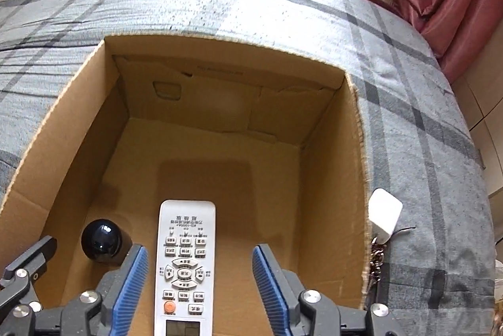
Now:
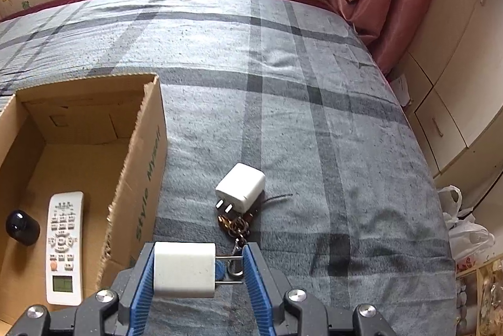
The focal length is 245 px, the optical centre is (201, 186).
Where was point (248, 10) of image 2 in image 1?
[342, 5]
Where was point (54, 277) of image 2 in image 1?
[169, 322]
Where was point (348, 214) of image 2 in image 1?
[446, 251]
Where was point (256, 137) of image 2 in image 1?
[383, 158]
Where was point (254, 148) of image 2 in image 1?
[383, 170]
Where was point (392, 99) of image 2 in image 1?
[469, 135]
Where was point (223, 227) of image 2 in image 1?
hidden
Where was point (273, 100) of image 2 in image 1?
[390, 117]
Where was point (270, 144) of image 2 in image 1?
[395, 168]
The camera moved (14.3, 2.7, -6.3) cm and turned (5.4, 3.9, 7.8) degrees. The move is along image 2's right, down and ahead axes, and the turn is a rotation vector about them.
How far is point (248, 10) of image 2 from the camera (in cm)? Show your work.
In image 1: (342, 5)
Lens distortion: too large to triangulate
Depth ≈ 57.5 cm
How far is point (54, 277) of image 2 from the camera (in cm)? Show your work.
In image 1: (169, 322)
Lens distortion: too large to triangulate
Depth ≈ 22.3 cm
